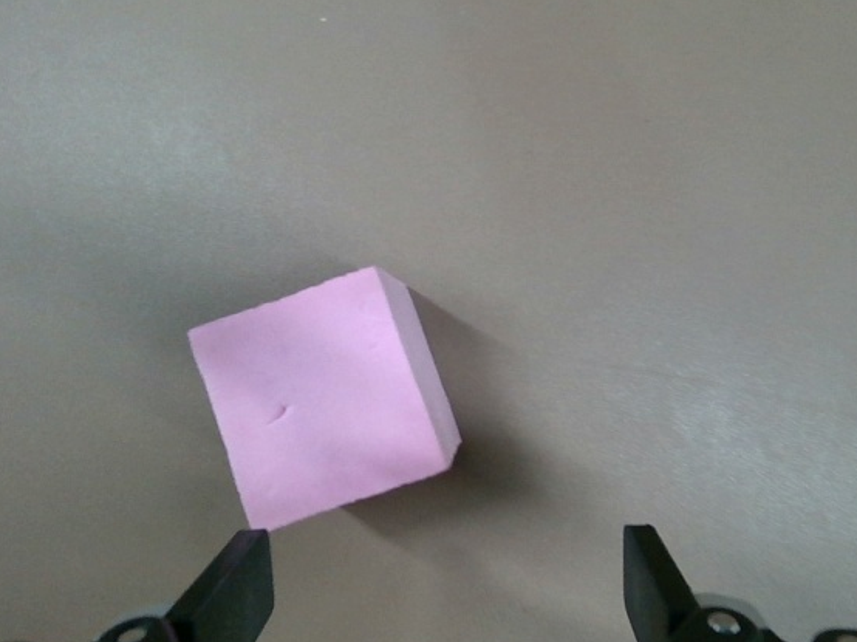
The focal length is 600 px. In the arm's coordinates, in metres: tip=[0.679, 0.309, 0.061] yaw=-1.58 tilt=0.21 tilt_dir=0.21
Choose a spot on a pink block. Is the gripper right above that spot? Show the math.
Pink block: pixel (331, 406)
Going straight down, the gripper lands at: (465, 488)
Offset right in the image ≈ -0.033 m
Offset up in the image ≈ 0.035 m
Image right, in the arm's axes = (cos(yaw), sin(yaw)) = (cos(-1.58), sin(-1.58)) = (-0.009, -1.000)
Image up, in the arm's axes = (-sin(yaw), cos(yaw)) = (1.000, -0.009)
Move = offset right × image right + offset up × image up = -0.033 × (-0.009, -1.000) + 0.035 × (1.000, -0.009) = (0.035, 0.033) m
Goal = tip + move = (0.679, 0.309) + (0.035, 0.033) = (0.714, 0.342) m
Length of the move = √(0.035² + 0.033²) = 0.048 m
Lined up (within 0.02 m)? 0.048 ≥ 0.02, so no
